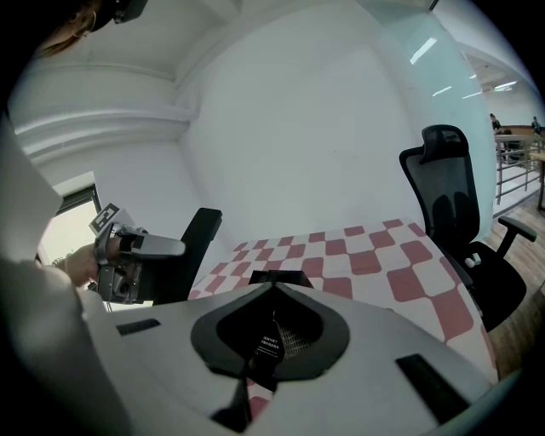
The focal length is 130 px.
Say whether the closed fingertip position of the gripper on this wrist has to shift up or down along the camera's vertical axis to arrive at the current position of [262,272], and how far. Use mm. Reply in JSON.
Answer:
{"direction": "down", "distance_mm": 50}

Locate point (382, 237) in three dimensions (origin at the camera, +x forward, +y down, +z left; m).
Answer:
(0.320, 0.057, -0.329)

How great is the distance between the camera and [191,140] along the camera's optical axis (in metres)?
1.186

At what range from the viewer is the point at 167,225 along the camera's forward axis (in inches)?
43.44

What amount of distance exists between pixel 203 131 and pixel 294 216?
1270 mm

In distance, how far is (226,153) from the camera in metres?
1.110

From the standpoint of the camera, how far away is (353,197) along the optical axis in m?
0.884

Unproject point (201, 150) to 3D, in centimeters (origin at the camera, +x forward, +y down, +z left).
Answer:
(119.1, -74.1, 79.1)

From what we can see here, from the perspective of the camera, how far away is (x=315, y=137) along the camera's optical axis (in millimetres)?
817

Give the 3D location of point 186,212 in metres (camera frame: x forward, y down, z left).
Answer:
(1.311, -0.069, 1.016)

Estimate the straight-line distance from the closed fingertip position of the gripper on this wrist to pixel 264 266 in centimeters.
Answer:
34.2

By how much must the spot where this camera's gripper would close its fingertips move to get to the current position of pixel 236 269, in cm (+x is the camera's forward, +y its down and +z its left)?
(36.9, 14.8, 14.3)

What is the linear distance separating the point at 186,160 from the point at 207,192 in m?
0.506

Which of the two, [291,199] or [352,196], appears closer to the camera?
[352,196]

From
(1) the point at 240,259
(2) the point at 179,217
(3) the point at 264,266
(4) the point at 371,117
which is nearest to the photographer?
(3) the point at 264,266

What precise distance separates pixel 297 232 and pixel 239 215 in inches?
25.09

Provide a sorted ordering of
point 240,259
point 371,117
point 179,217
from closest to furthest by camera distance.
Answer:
point 240,259, point 371,117, point 179,217

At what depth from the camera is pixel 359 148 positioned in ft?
2.424

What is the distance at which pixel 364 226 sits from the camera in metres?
0.413

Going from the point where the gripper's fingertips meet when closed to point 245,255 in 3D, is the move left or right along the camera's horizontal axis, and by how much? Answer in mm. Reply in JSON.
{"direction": "left", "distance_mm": 124}

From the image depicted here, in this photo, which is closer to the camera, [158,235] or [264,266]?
[264,266]

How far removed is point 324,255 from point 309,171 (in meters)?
0.749

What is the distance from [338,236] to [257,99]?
115.7cm

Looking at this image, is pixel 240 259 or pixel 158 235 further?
pixel 158 235

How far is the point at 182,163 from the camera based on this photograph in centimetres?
133.1

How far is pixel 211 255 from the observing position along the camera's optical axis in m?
1.471

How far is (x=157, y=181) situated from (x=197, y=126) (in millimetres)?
729
